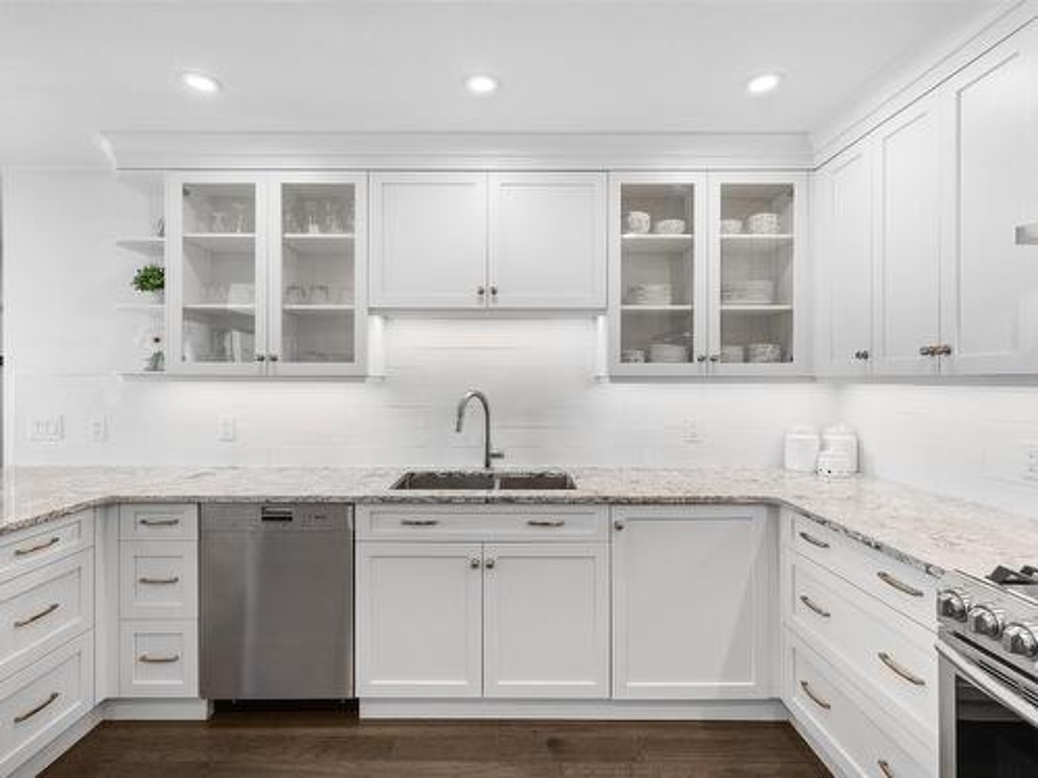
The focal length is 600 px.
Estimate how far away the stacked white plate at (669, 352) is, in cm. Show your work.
Opposite edges: (649, 353), (689, 353)
Actual size ≈ 17.3 cm
Size in the image = 689 - 649 = 40 px
Depth = focal length · actual size / size in the image = 600 · 17.3 / 40 = 259.5 cm
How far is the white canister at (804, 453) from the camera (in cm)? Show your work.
Opposite edges: (802, 427), (802, 473)
Actual size ≈ 21.0 cm
Size in the image = 473 - 427 = 46 px
Depth = focal length · actual size / size in the image = 600 · 21.0 / 46 = 273.9 cm
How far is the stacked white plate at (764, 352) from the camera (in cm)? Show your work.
Opposite edges: (747, 353), (781, 353)
Actual size ≈ 15.2 cm
Size in the image = 781 - 747 = 34 px
Depth = focal length · actual size / size in the image = 600 · 15.2 / 34 = 268.2 cm
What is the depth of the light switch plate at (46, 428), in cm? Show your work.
Opposite edges: (30, 428), (64, 428)
Actual size ≈ 16.5 cm
Size in the image = 64 - 30 = 34 px
Depth = focal length · actual size / size in the image = 600 · 16.5 / 34 = 291.2 cm
